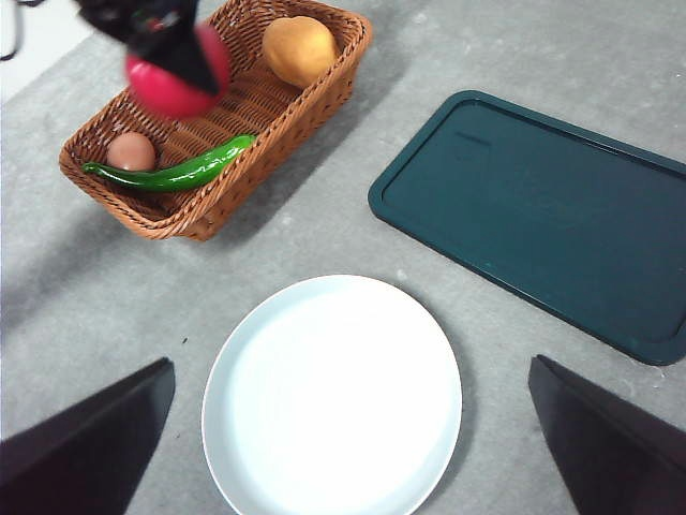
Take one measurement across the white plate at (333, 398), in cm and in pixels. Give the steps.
True span ~ 18.4 cm
Opposite edges: (204, 394), (461, 394)
Span in the image = 461 - 204 = 257 px
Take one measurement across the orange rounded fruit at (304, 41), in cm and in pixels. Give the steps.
True span ~ 6.6 cm
Opposite edges: (274, 72), (322, 24)
Span in the image = sqrt((322 - 274)**2 + (72 - 24)**2) = 68 px
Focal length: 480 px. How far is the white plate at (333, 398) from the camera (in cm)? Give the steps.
Distance from the camera = focal length * true span / span in the image = 480 * 18.4 / 257 = 34.4 cm
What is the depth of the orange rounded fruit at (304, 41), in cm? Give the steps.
Distance from the camera = focal length * true span / span in the image = 480 * 6.6 / 68 = 46.6 cm
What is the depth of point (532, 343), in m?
0.342
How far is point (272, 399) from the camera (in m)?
0.357
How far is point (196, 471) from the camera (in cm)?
34.9
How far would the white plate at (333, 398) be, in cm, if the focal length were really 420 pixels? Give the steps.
Distance from the camera = focal length * true span / span in the image = 420 * 18.4 / 257 = 30.1 cm
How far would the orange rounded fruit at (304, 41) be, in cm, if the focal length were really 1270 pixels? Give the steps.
Distance from the camera = focal length * true span / span in the image = 1270 * 6.6 / 68 = 123.3 cm
